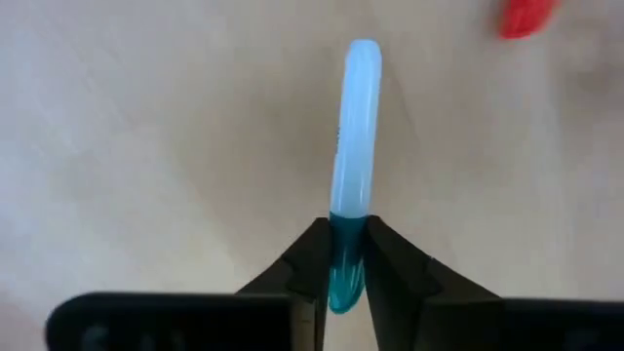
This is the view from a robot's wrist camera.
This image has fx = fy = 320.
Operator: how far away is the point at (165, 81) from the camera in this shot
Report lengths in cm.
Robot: Approx. 11.1 cm
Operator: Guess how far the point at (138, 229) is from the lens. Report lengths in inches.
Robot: Approx. 5.3 in
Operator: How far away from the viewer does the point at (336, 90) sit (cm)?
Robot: Approx. 11.0 cm
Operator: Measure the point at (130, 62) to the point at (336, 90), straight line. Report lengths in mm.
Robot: Approx. 73 mm
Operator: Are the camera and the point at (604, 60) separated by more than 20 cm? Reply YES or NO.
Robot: NO
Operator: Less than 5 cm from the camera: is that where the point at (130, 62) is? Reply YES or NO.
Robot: NO
